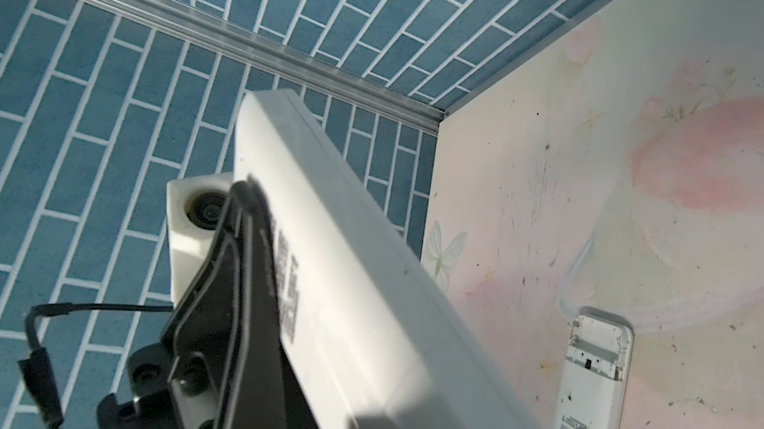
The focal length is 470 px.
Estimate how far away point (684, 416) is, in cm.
30.5
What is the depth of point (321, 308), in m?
0.101
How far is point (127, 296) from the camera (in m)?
0.557
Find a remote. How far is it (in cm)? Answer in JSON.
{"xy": [351, 272], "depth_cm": 9.4}
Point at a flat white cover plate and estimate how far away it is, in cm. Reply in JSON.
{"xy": [594, 372], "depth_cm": 35.5}
